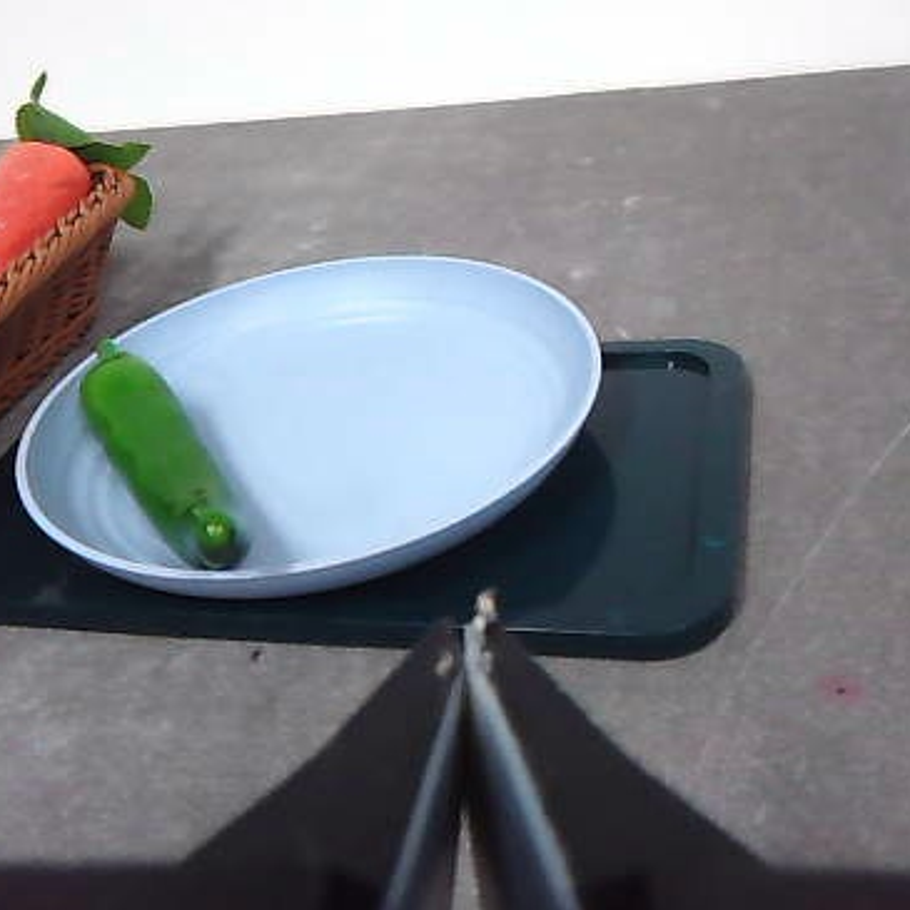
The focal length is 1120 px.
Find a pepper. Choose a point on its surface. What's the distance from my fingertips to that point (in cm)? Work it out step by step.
Where the fingertips would meet: at (465, 649), depth ≈ 13.4 cm
Pepper: at (160, 455), depth ≈ 35.2 cm
Forward = object depth - fingertip depth = 35.2 - 13.4 = 21.8 cm
Right of the fingertips ≈ -9.6 cm
Down from the fingertips ≈ -1.9 cm
Straight-line distance = √(forward² + right² + down²) = √(21.8² + (-9.6)² + (-1.9)²) = 23.9 cm
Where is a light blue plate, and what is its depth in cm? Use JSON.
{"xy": [472, 372], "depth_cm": 42.1}
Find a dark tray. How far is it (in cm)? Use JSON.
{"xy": [659, 514], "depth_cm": 34.6}
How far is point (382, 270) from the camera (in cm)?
46.4
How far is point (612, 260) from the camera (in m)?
0.515
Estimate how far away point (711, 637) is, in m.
0.305
